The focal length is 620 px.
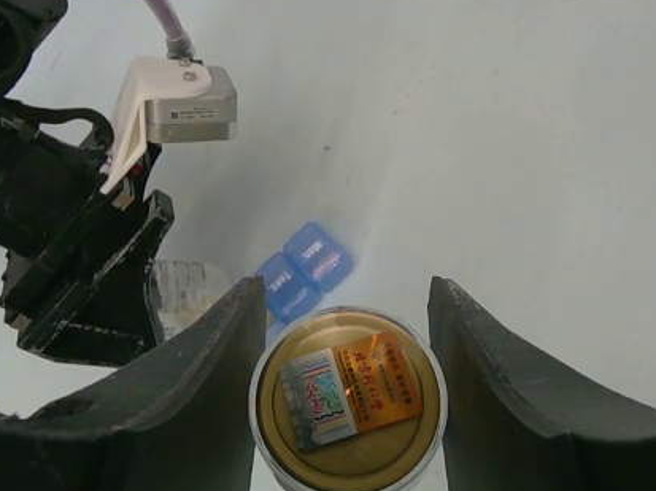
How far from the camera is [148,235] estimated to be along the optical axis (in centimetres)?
29.1

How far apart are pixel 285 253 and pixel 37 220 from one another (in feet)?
0.528

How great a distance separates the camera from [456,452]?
11.5cm

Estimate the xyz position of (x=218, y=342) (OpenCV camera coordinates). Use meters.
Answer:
(-0.018, 0.016, 0.103)

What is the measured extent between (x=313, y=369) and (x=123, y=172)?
7.64 inches

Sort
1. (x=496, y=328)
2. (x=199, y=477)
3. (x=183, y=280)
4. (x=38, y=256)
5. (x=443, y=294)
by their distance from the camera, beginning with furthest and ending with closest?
(x=183, y=280), (x=38, y=256), (x=443, y=294), (x=496, y=328), (x=199, y=477)

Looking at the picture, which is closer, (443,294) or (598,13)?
(443,294)

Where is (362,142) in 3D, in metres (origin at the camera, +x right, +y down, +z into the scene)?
(0.025, -0.074, 0.442)

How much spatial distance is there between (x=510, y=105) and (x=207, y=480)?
372 mm

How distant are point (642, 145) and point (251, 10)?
346 millimetres

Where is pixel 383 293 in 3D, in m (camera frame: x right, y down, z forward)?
(0.035, 0.030, 0.391)

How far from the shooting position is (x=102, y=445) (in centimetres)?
5.5

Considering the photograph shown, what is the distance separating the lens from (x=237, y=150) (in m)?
0.483

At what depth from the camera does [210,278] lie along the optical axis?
39.2 cm

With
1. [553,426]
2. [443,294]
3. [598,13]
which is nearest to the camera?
[553,426]

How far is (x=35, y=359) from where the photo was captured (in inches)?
18.64

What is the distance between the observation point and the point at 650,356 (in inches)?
12.65

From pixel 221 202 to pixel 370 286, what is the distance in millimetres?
141

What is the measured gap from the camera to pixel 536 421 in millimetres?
68

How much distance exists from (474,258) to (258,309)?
26.7 cm

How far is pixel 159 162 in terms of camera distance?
508mm

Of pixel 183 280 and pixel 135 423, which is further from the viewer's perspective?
pixel 183 280

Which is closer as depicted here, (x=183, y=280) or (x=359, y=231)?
(x=183, y=280)
